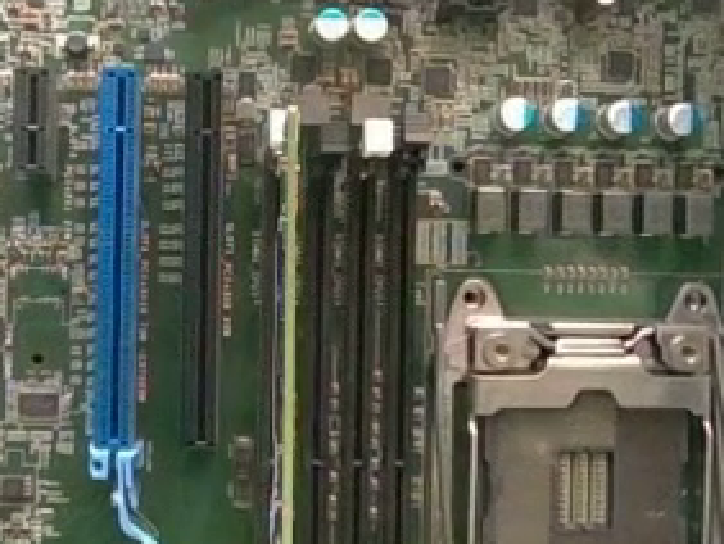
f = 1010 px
Input: What distance is the processor socket at column 584, row 478 from the camera at, in centimetres? Use a full sentence.
Output: The camera depth at the processor socket at column 584, row 478 is 25.9 centimeters.
Input: how far away is the motherboard at column 32, row 365 from the camera in this shot
(Unit: centimetres) Use a full sentence.
Output: The motherboard at column 32, row 365 has a depth from the camera of 23.9 centimeters.
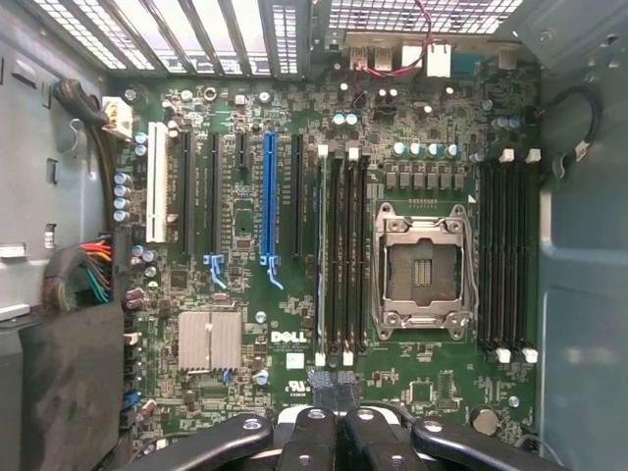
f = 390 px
Input: What distance is the motherboard at column 444, row 364 from the camera at, in centimetres? Use a full sentence.
Output: The camera depth at the motherboard at column 444, row 364 is 29.8 centimeters.
Input: how far away is the spot at column 153, row 172 from the camera in this shot
(Unit: centimetres) Use a full sentence.
Output: The spot at column 153, row 172 has a depth from the camera of 27.9 centimeters.
